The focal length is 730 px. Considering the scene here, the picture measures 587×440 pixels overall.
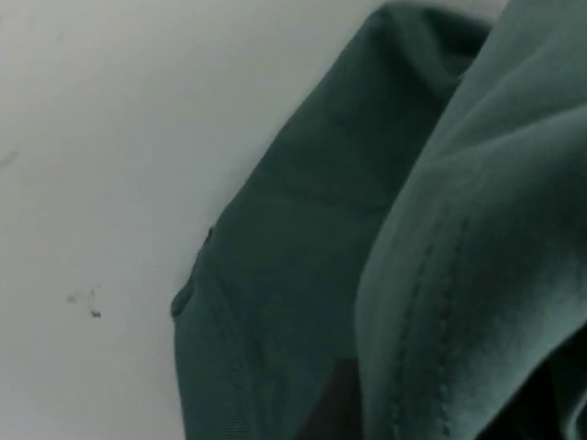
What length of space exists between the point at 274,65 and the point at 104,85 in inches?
3.07

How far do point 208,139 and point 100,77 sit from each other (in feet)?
0.19

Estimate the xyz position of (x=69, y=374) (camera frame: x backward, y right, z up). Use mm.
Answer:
(-331, -96, -67)

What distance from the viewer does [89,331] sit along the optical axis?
0.33 metres

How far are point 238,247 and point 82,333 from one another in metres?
0.08

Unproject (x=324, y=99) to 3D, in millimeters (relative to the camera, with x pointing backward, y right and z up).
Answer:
(-303, 13, 50)

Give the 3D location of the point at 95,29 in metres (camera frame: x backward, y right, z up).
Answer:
(-0.338, -0.087, 0.084)

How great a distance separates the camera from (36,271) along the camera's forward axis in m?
0.34

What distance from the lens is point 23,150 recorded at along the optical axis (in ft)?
1.12

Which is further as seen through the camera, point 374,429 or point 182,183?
point 182,183

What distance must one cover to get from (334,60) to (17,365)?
7.52 inches

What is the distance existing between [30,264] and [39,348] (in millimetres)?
37

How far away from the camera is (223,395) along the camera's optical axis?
0.31 m

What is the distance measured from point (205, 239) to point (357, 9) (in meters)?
0.12

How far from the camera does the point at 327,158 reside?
11.90 inches

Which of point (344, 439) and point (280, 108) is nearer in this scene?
point (344, 439)

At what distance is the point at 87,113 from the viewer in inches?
13.21

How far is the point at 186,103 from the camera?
0.32 meters

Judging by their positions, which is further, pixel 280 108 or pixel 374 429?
pixel 280 108

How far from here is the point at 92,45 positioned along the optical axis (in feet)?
1.11

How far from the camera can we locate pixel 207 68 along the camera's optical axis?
1.049 feet
